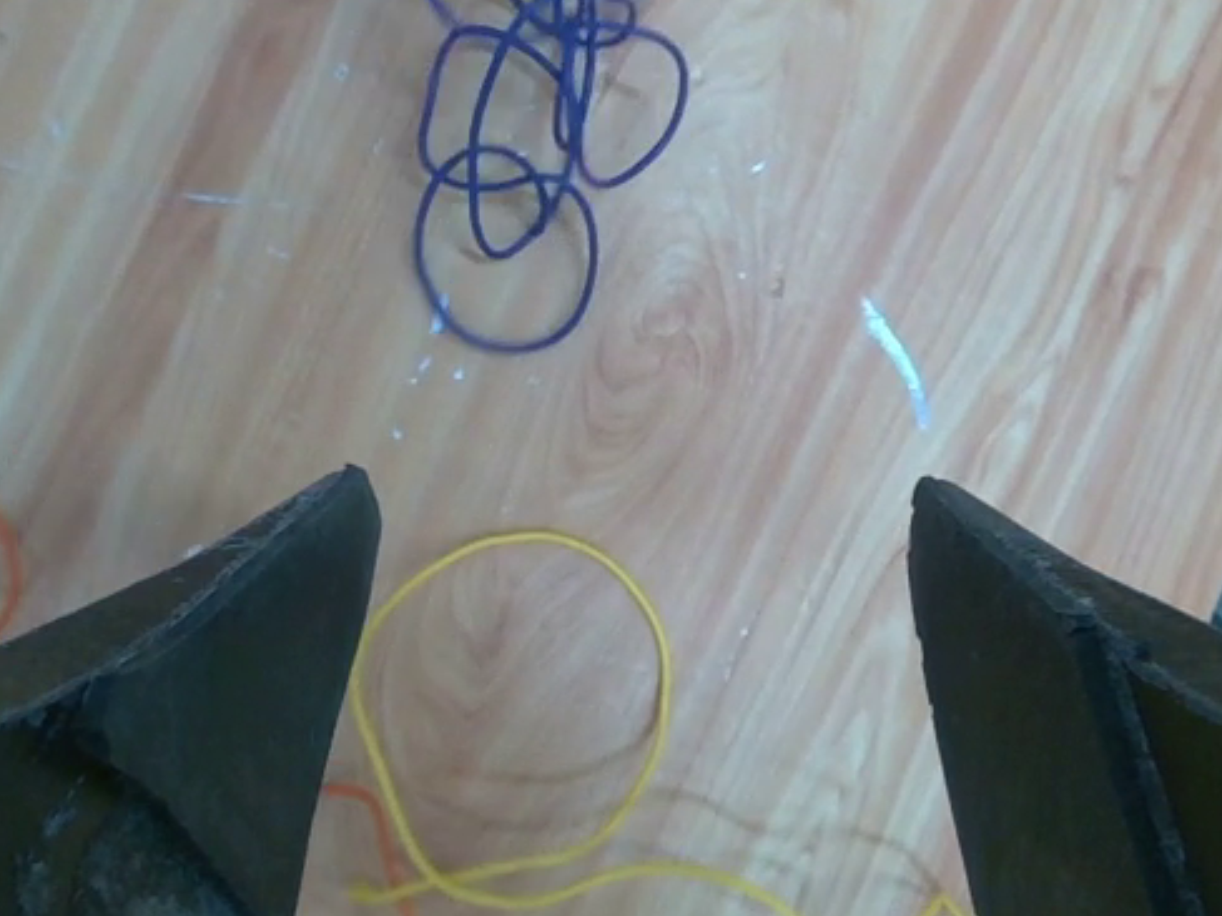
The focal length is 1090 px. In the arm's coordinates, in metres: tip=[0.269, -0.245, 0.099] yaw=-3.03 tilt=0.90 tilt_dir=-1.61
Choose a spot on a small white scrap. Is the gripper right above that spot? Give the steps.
Small white scrap: pixel (869, 312)
Spot straight below the gripper: (562, 448)
Gap right in the picture ~ 0.072 m
Gap up in the picture ~ 0.032 m
Picture right, in the arm's axes = (cos(yaw), sin(yaw)) = (cos(-3.03), sin(-3.03)) = (-0.994, -0.111)
Picture up, in the arm's axes = (-sin(yaw), cos(yaw)) = (0.111, -0.994)
Move = gap right * picture right + gap up * picture up = 0.072 * (-0.994, -0.111) + 0.032 * (0.111, -0.994) = (-0.068, -0.040) m
Goal = tip + move = (0.269, -0.245) + (-0.068, -0.040) = (0.201, -0.285) m
Distance to move = sqrt((-0.068)**2 + (-0.040)**2) = 0.079 m
Lined up (within 0.02 m)? 0.079 >= 0.02, so no
